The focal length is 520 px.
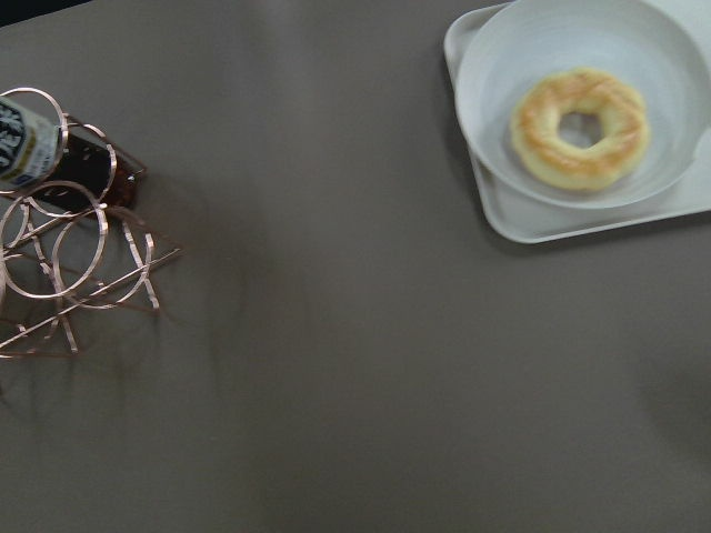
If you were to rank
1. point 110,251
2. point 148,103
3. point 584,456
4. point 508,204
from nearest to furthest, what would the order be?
point 584,456 → point 508,204 → point 110,251 → point 148,103

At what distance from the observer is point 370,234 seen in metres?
0.45

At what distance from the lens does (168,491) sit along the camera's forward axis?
1.358ft

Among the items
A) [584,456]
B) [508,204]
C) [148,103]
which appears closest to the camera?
[584,456]

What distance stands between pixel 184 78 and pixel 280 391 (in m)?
0.33

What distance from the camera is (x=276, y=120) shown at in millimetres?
494

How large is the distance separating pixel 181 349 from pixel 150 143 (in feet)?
0.67

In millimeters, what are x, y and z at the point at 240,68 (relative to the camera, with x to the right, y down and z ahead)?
(-115, -200, 514)

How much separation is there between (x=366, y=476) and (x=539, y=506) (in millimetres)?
132

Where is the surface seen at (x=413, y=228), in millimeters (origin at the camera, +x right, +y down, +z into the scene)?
(50, -36, 449)

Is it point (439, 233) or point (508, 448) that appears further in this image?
point (439, 233)

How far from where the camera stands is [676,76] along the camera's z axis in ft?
1.55

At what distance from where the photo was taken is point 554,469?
0.39 metres

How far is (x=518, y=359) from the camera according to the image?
41.7 centimetres

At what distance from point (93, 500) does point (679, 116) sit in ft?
1.97

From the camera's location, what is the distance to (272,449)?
41.5 centimetres

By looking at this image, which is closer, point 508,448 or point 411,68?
point 508,448

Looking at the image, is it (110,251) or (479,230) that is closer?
(479,230)

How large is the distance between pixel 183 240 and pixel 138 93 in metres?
0.17

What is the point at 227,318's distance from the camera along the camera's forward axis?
44.7cm

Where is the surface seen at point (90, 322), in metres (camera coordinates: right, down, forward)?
(-0.236, 0.047, 0.458)

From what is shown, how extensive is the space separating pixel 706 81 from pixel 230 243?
456 mm

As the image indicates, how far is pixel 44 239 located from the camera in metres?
0.48
